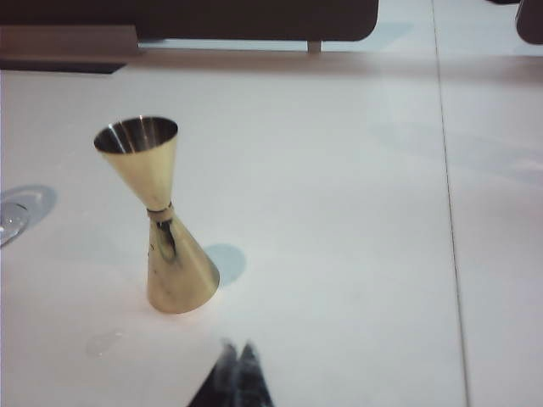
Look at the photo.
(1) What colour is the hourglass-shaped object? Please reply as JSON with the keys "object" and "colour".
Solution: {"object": "hourglass-shaped object", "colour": "gold"}
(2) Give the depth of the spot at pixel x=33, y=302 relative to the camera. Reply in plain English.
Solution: From the lens, the spot at pixel x=33, y=302 is about 277mm away.
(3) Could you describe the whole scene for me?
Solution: A shiny gold hourglass-shaped jigger stands on a white surface that has a thin seam running along its right side. Part of a clear, round object shows at the left edge, and dark brown panels are visible at the top. The dark tip of a gripper pokes in at the bottom.
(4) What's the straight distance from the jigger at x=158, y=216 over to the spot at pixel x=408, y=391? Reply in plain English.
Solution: A string stretched from the jigger at x=158, y=216 to the spot at pixel x=408, y=391 would measure 172mm.
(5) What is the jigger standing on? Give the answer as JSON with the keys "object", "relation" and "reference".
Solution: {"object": "jigger", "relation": "on", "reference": "white table"}
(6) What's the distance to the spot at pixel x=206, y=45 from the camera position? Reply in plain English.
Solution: From the look of it, the spot at pixel x=206, y=45 is 740mm from the camera.
